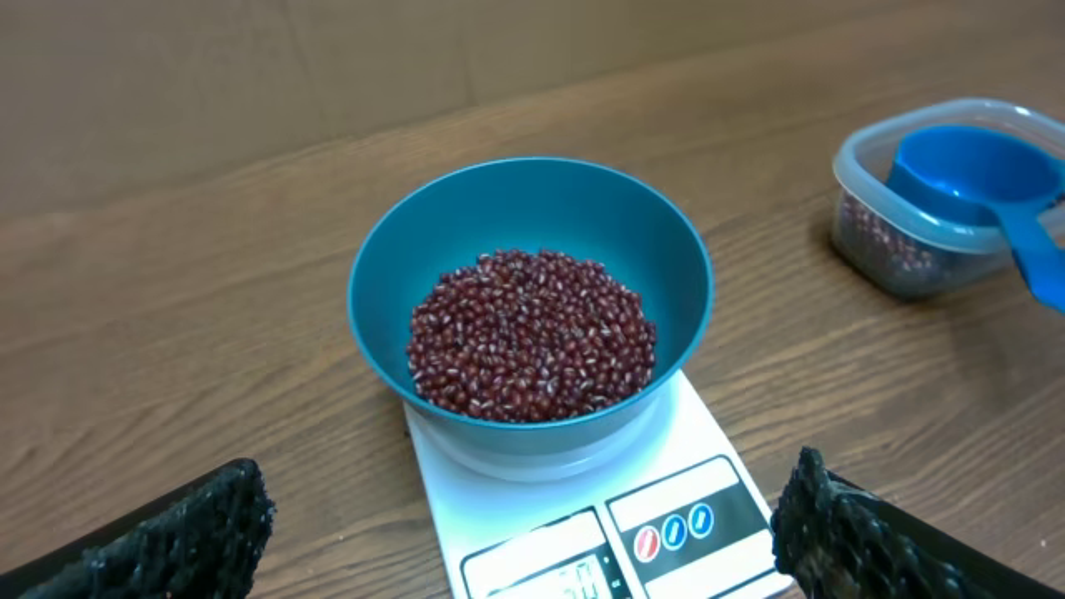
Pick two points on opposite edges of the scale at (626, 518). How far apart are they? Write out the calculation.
True size: about 15.8 cm
Edge pixels: (434, 522), (752, 481)
Size in the image = sqrt((752 - 434)^2 + (522 - 481)^2) = 321 px
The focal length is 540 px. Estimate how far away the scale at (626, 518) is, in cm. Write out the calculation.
Depth = focal length * true size / size in the image = 540 * 15.8 / 321 = 26.6 cm
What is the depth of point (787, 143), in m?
0.491
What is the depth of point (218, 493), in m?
0.082
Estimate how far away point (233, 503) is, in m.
0.086
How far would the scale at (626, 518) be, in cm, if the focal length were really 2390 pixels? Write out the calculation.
Depth = focal length * true size / size in the image = 2390 * 15.8 / 321 = 117.6 cm
